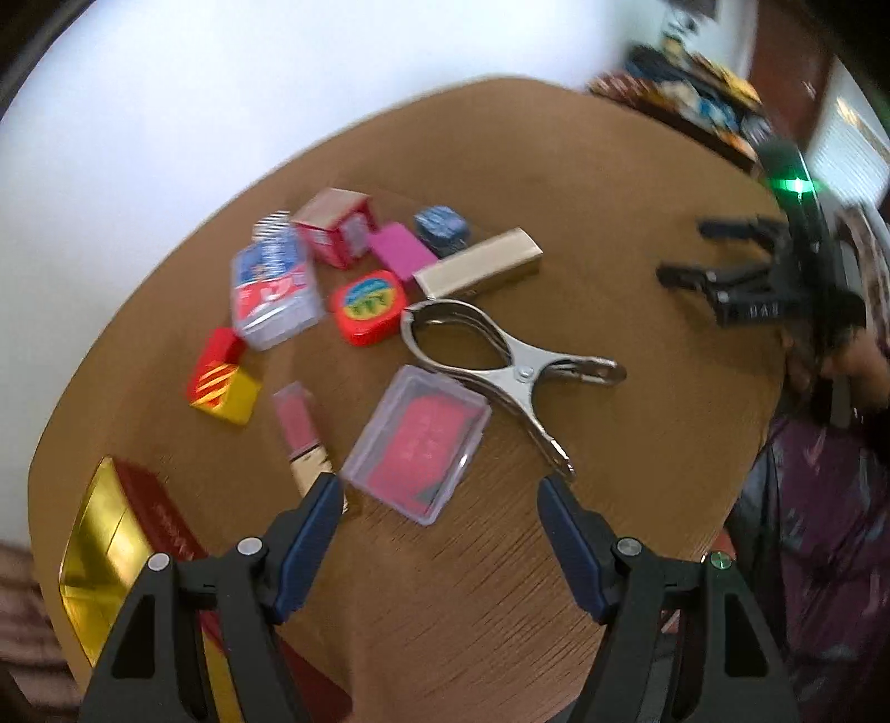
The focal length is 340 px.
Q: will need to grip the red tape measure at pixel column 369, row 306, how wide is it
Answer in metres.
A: 0.047 m
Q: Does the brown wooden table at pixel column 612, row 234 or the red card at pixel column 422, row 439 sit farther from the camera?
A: the brown wooden table
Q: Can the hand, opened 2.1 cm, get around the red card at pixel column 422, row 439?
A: no
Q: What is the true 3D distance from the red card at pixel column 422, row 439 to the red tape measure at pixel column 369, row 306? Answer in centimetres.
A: 8.7 cm
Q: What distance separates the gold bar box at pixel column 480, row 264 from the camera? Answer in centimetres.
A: 19.9 cm
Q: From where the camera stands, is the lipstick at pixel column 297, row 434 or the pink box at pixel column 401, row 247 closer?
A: the lipstick
